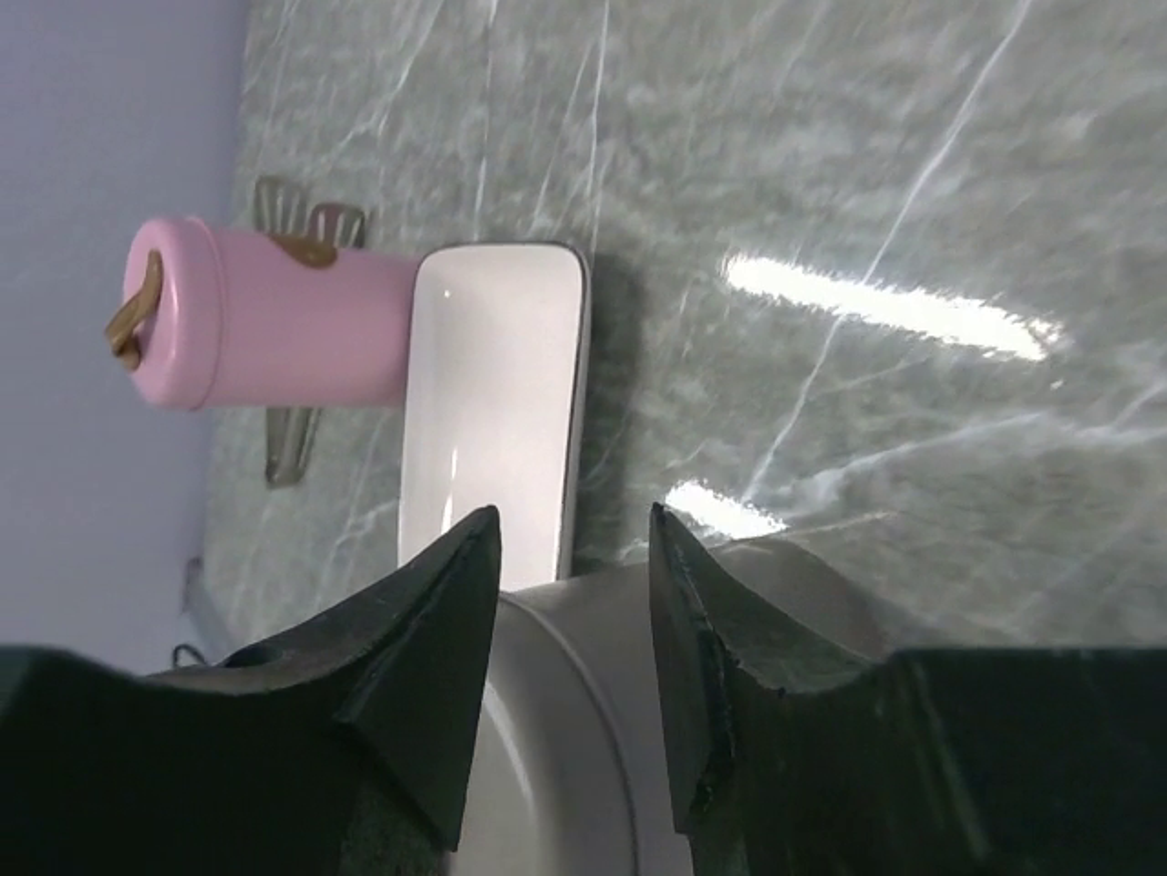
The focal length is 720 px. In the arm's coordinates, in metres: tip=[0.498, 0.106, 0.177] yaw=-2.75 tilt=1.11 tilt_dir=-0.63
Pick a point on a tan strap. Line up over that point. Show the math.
Tan strap: pixel (139, 309)
Where the gripper would land: (908, 484)
Error right in the image ≈ -0.337 m
Error up in the image ≈ 0.084 m
Image right, in the arm's axes = (cos(yaw), sin(yaw)) = (cos(-2.75), sin(-2.75)) = (-0.924, -0.382)
Image up, in the arm's axes = (-sin(yaw), cos(yaw)) = (0.382, -0.924)
Move = error right * image right + error up * image up = -0.337 * (-0.924, -0.382) + 0.084 * (0.382, -0.924) = (0.343, 0.051) m
New position = tip + move = (0.498, 0.106) + (0.343, 0.051) = (0.841, 0.157) m
Distance to move = sqrt(0.343^2 + 0.051^2) = 0.347 m
Lined up before moving (within 0.02 m)? 0.347 >= 0.02, so no
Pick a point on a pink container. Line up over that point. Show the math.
Pink container: pixel (265, 323)
Where the gripper would land: (908, 484)
Error right in the image ≈ -0.296 m
Error up in the image ≈ 0.077 m
Image right, in the arm's axes = (cos(yaw), sin(yaw)) = (cos(-2.75), sin(-2.75)) = (-0.924, -0.382)
Image up, in the arm's axes = (-sin(yaw), cos(yaw)) = (0.382, -0.924)
Move = error right * image right + error up * image up = -0.296 * (-0.924, -0.382) + 0.077 * (0.382, -0.924) = (0.303, 0.042) m
New position = tip + move = (0.498, 0.106) + (0.303, 0.042) = (0.801, 0.148) m
Distance to move = sqrt(0.303^2 + 0.042^2) = 0.306 m
Lined up before moving (within 0.02 m)? 0.306 >= 0.02, so no
